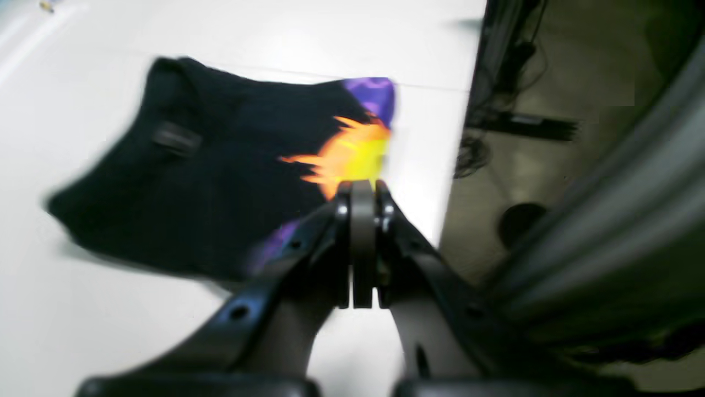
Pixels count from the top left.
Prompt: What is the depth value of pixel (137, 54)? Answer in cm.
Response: 35.2 centimetres.

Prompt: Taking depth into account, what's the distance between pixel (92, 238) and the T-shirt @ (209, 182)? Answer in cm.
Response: 9.7 centimetres.

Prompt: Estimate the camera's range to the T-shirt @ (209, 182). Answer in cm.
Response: 23.5 centimetres.

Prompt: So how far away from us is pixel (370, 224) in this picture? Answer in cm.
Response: 9.5 centimetres.

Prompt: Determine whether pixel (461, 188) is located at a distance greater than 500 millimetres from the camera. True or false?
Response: True.

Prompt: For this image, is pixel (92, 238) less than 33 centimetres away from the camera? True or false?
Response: True.

